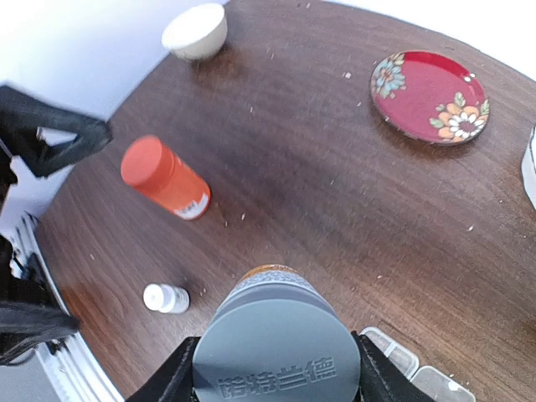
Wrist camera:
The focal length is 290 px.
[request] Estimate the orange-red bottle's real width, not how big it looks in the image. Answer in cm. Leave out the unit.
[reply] 4.9
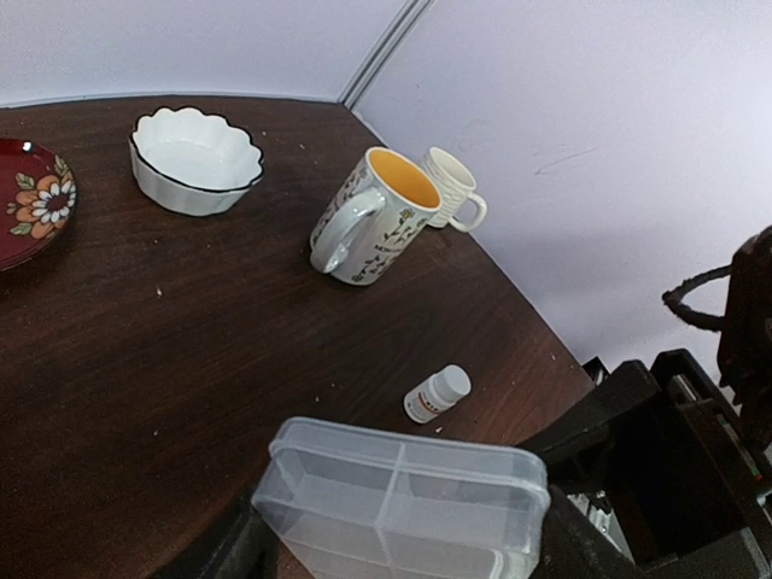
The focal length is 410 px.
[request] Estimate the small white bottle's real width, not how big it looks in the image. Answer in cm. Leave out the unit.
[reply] 3.0
